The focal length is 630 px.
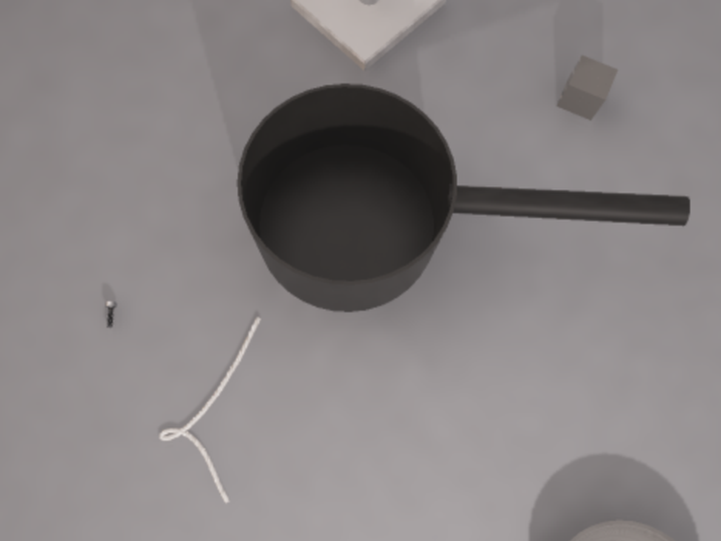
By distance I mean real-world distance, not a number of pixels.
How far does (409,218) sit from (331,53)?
0.635 ft

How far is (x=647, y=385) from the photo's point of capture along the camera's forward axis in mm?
539

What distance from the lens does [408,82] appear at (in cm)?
62.2

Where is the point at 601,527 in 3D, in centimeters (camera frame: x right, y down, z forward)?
(18.3, 19.5, 47.7)

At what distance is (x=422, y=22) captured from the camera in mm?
641

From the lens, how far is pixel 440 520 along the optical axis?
50.2 cm

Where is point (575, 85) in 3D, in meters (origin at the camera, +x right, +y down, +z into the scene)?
(0.199, -0.171, 0.584)

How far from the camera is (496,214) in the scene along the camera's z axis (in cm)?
48.4

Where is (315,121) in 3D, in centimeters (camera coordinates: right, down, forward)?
(-3.9, -13.0, 54.8)

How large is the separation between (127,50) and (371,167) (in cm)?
27.4

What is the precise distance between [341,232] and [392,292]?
8.2 centimetres

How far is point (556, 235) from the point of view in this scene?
57.8cm

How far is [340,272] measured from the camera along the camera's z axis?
557 mm

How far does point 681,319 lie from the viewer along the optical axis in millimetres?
558

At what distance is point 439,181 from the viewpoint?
1.755ft
